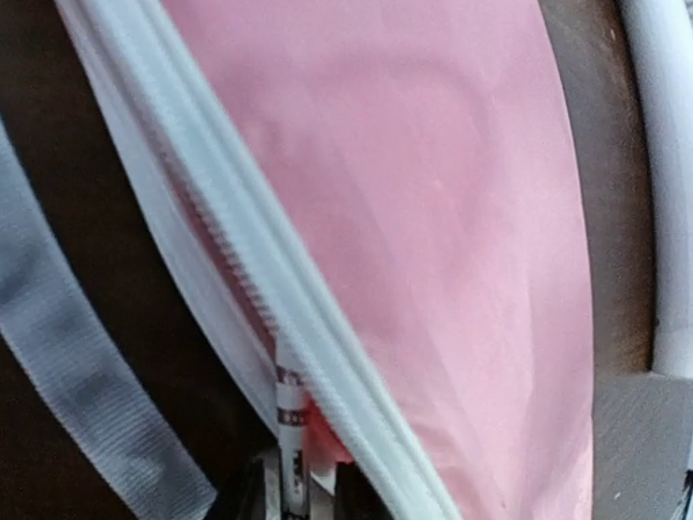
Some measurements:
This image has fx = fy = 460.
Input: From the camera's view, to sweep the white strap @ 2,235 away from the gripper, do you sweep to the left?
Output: Yes.
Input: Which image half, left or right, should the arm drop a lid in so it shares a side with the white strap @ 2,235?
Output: Left.
